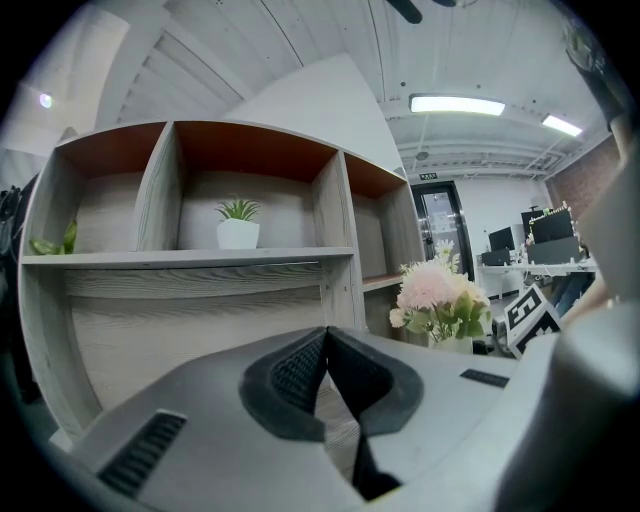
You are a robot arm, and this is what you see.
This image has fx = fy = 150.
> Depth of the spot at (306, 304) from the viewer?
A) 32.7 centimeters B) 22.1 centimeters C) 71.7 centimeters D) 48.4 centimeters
A)
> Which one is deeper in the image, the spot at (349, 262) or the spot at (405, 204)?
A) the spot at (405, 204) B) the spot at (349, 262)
A)
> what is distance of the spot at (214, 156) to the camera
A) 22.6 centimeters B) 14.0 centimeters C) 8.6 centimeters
A)
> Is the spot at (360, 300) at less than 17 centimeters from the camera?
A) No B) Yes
A)
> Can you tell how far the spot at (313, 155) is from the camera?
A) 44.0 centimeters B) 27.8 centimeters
B)
